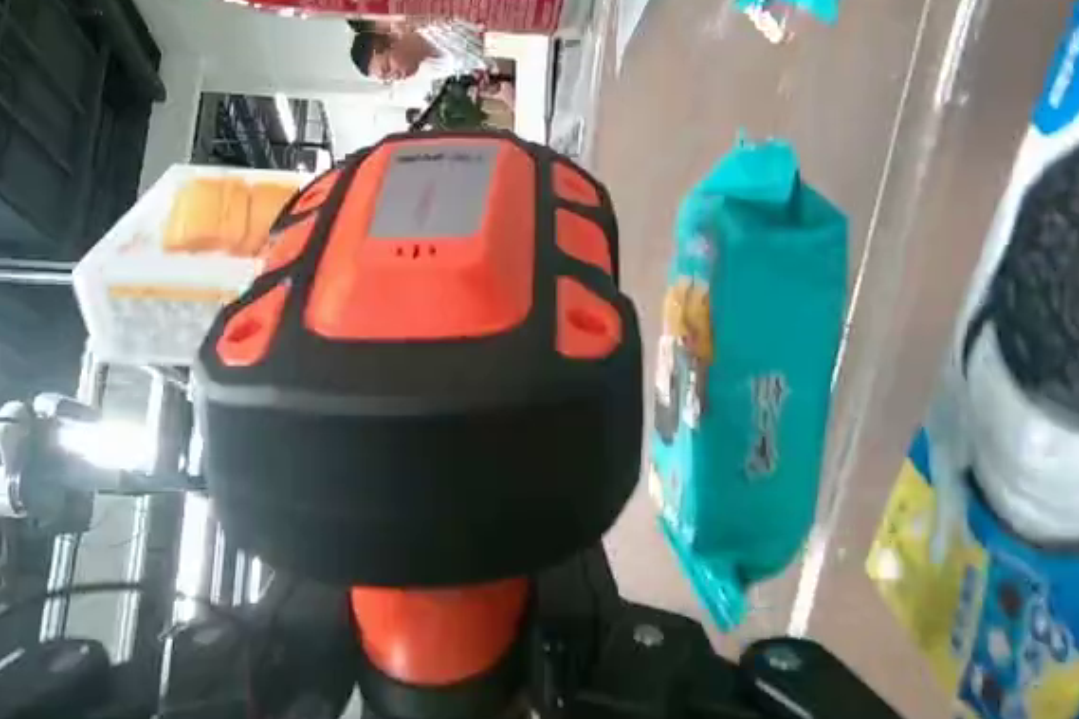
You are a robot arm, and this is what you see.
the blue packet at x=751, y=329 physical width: 47 millimeters
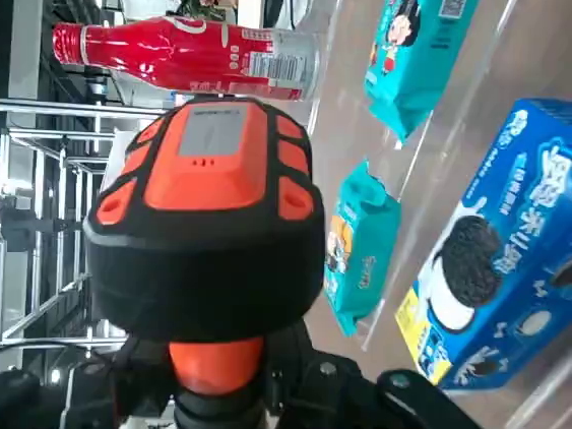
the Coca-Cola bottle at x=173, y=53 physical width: 49 millimeters
